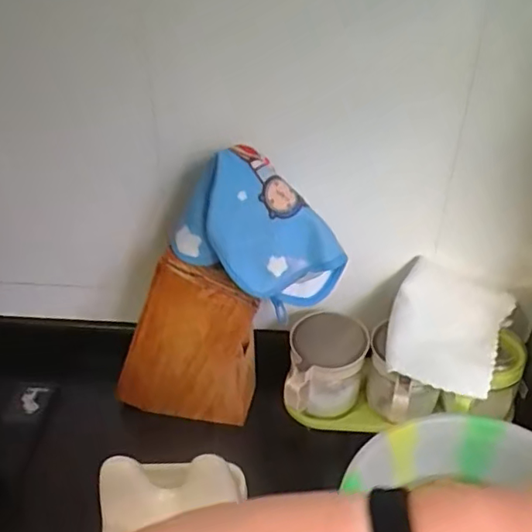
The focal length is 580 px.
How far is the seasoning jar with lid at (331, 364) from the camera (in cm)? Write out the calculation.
Opposite edges: (326, 311), (326, 418)
Real size: about 12.4 cm
Size in the image = 418 - 311 = 107 px
Distance = focal length * real size / size in the image = 580 * 12.4 / 107 = 67.2 cm
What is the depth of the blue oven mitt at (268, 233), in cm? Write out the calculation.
Opposite edges: (193, 189), (340, 278)
Real size: about 16.7 cm
Size in the image = sqrt((340 - 193)^2 + (278 - 189)^2) = 172 px
Distance = focal length * real size / size in the image = 580 * 16.7 / 172 = 56.3 cm
